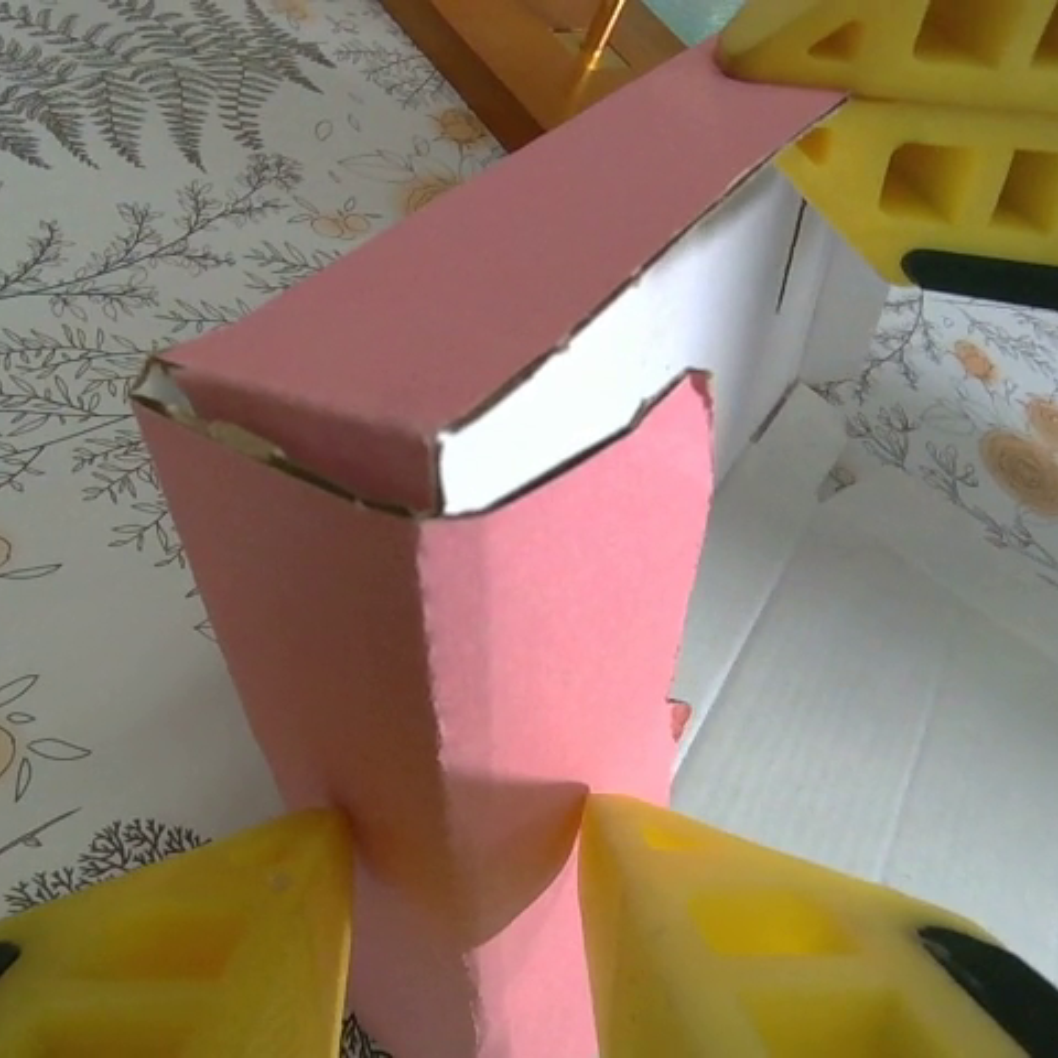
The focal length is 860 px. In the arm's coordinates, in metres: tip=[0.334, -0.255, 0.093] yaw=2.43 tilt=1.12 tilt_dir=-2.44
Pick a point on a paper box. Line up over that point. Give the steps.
Paper box: pixel (437, 494)
Going straight down, the gripper lands at: (464, 844)
Error right in the image ≈ -0.018 m
Error up in the image ≈ 0.007 m
Image right, in the arm's axes = (cos(yaw), sin(yaw)) = (cos(2.43), sin(2.43)) = (-0.757, 0.653)
Image up, in the arm's axes = (-sin(yaw), cos(yaw)) = (-0.653, -0.757)
Move = error right × image right + error up × image up = -0.018 × (-0.757, 0.653) + 0.007 × (-0.653, -0.757) = (0.009, -0.017) m
New position = tip + move = (0.334, -0.255) + (0.009, -0.017) = (0.343, -0.272) m
Distance to move = √(0.009² + (-0.017)²) = 0.019 m
Lined up already (within 0.02 m)? 0.019 < 0.02, so yes
